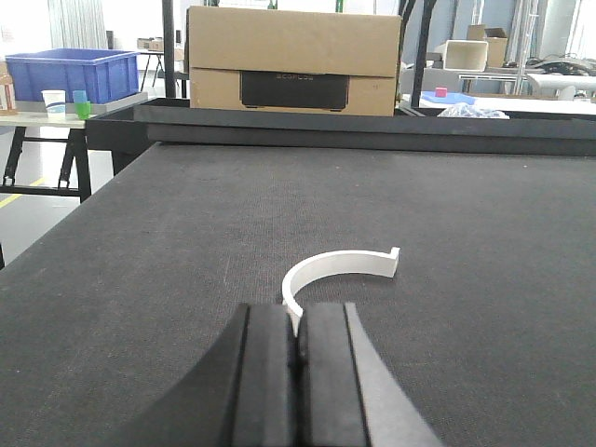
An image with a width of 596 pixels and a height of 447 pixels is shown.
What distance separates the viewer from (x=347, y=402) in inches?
3.07

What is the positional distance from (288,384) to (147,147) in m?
1.311

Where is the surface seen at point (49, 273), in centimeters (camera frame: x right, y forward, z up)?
(-23.3, 45.6, -7.0)

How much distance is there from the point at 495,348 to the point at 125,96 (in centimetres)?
178.1

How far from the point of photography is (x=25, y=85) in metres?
1.648

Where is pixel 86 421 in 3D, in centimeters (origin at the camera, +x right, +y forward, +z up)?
(-12.2, 28.1, -13.3)

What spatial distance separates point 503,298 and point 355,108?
2.458ft

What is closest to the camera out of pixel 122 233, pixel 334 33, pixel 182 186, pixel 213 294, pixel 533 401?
pixel 533 401

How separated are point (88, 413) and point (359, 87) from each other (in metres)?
0.968

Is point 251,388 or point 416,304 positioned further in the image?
point 416,304

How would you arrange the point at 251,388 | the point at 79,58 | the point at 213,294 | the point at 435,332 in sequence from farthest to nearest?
the point at 79,58
the point at 213,294
the point at 435,332
the point at 251,388

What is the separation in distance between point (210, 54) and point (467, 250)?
2.530ft

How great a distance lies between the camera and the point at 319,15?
1.063 m

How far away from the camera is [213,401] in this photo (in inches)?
3.02

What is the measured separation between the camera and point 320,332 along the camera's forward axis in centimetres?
9.6

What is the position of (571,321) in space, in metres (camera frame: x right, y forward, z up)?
(0.253, 0.415, -0.106)

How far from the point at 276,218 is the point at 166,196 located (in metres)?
0.188

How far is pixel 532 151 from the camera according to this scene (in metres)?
1.143

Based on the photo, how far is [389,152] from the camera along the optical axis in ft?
3.525

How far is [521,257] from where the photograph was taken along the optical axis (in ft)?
1.785

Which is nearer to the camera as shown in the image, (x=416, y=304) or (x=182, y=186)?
(x=416, y=304)

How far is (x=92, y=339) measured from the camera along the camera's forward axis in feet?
1.172

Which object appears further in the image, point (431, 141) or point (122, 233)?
point (431, 141)
